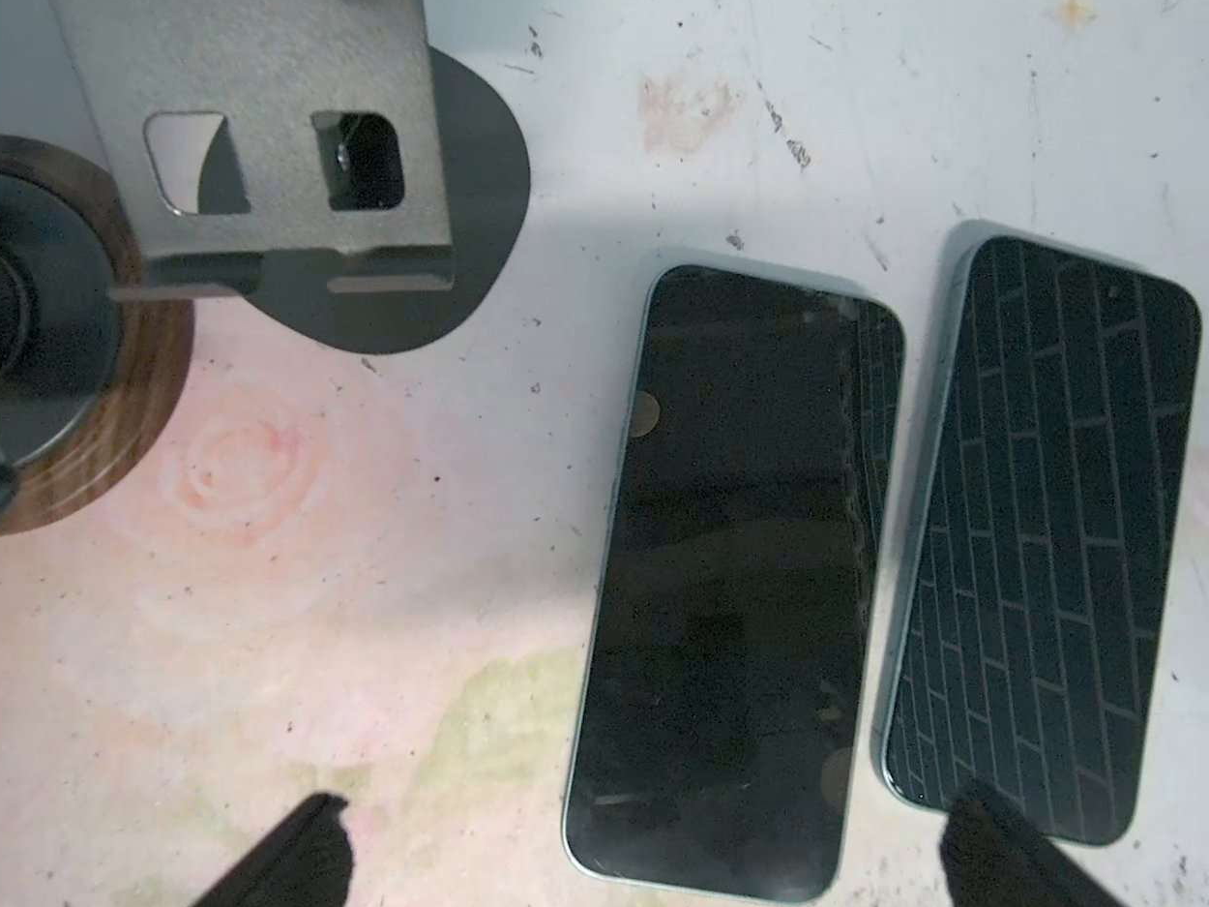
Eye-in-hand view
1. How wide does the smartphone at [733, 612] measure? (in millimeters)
Looks like 69 mm.
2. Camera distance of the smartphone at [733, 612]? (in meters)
Somewhere near 0.168 m.
